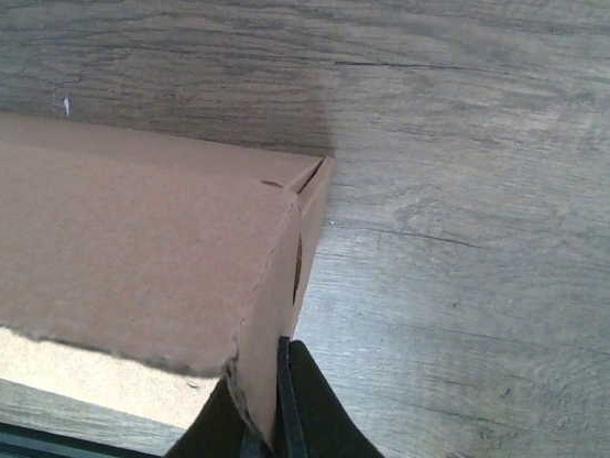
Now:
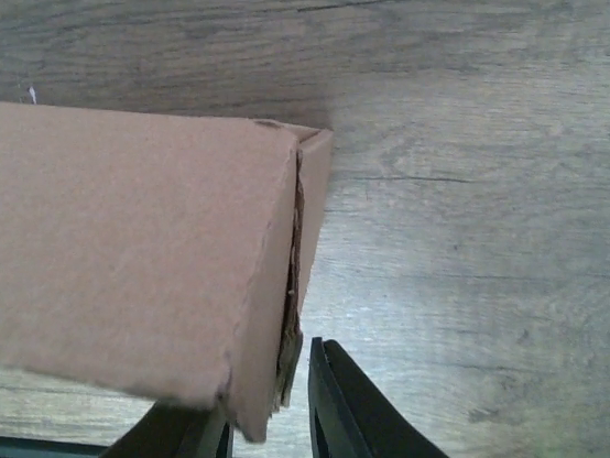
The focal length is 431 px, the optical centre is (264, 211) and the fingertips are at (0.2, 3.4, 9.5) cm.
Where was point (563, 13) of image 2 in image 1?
[585, 103]
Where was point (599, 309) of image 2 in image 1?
[579, 378]
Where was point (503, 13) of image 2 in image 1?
[530, 94]
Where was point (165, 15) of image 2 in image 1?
[206, 48]
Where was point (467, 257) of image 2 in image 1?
[463, 315]
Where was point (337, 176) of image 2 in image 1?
[352, 225]
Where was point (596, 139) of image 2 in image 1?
[598, 223]
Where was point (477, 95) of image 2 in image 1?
[494, 167]
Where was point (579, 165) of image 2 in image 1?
[580, 245]
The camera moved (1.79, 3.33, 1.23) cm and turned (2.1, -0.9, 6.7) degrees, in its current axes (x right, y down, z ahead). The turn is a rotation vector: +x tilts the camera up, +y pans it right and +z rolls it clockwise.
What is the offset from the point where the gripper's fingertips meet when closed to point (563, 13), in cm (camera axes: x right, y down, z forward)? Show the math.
Match in image 1: (585, 103)
Lens distortion: small
With the camera's turn undone = (585, 103) rotated by (-2.1, 0.9, -6.7) degrees = (578, 81)
Disparity in y = 81 - 13 = 68 px
Pixels from centre = 81 - 211 = -130 px
Depth = (focal length · move down - pixels from centre · move ahead) / disparity = (431 · 3.33 - (-130) · 1.23) / 68 = (1435.23 - (-159.9)) / 68 = 1595.13 / 68 = 23.5 cm
Right of the camera ≈ 16.5 cm
Down from the camera ≈ -10.9 cm
From the fingertips = (right, down, depth) - fingertips = (16.5, -10.9, 23.5) - (0.2, 3.4, 9.5) = (16.3, -14.3, 14.0) cm
Between the fingers? no
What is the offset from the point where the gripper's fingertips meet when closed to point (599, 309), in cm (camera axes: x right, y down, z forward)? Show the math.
Match in image 1: (579, 378)
Lens distortion: small
With the camera's turn undone = (579, 378) rotated by (-2.1, 0.9, -6.7) degrees = (613, 359)
Disparity in y = 359 - 309 = 50 px
Pixels from centre = 359 - 211 = 148 px
Depth = (focal length · move down - pixels from centre · move ahead) / disparity = (431 · 3.33 - 148 · 1.23) / 50 = (1435.23 - 182.04) / 50 = 1253.19 / 50 = 25.1 cm
Right of the camera ≈ 19.8 cm
Down from the camera ≈ 5.9 cm
From the fingertips = (right, down, depth) - fingertips = (19.8, 5.9, 25.1) - (0.2, 3.4, 9.5) = (19.6, 2.5, 15.6) cm
Between the fingers? no
